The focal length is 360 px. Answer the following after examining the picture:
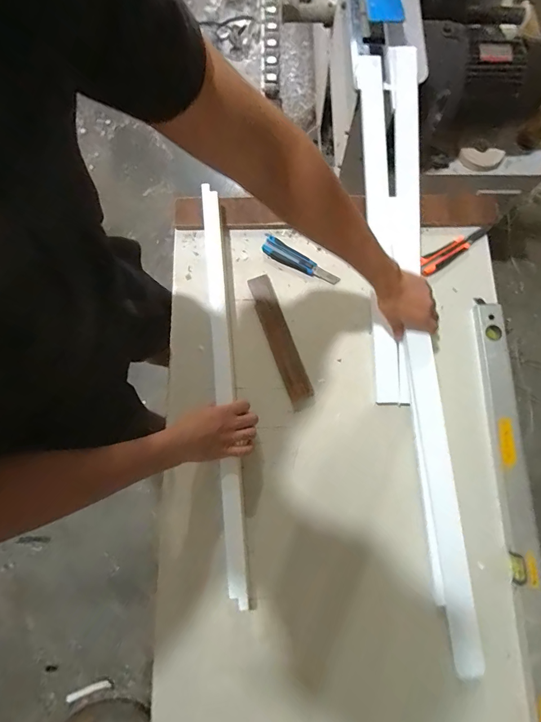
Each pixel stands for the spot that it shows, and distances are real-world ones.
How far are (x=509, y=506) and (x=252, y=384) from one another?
20.88 inches

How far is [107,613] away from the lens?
1366mm

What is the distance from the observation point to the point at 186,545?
2.223 ft

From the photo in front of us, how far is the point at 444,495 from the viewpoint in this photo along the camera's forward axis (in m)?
0.619

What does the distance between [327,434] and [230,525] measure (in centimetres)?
23.8

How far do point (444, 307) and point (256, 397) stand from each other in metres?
0.438

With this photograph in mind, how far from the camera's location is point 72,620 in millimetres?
1357

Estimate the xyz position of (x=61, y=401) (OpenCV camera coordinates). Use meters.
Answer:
(-0.311, 0.059, 0.562)

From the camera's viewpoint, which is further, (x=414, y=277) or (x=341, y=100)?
(x=341, y=100)

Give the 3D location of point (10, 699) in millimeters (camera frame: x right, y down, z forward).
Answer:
(-820, 1071, 1248)

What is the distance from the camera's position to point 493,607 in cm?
63.0

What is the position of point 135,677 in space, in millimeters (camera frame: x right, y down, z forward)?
(-450, 1067, 1296)

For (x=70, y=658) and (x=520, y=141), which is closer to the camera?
(x=520, y=141)

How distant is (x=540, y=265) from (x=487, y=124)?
38.94 inches

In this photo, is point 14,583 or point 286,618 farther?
point 14,583

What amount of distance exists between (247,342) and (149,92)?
473mm

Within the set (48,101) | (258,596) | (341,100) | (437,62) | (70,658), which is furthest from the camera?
(70,658)

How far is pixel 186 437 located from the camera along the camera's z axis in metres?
0.604

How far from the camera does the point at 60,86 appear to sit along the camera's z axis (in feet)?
1.061

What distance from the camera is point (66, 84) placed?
32.0cm

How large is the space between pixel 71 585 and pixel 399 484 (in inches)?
53.39

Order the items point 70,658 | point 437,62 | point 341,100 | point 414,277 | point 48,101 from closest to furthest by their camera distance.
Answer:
point 48,101
point 414,277
point 437,62
point 341,100
point 70,658

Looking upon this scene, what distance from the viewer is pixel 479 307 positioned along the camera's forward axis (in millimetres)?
702
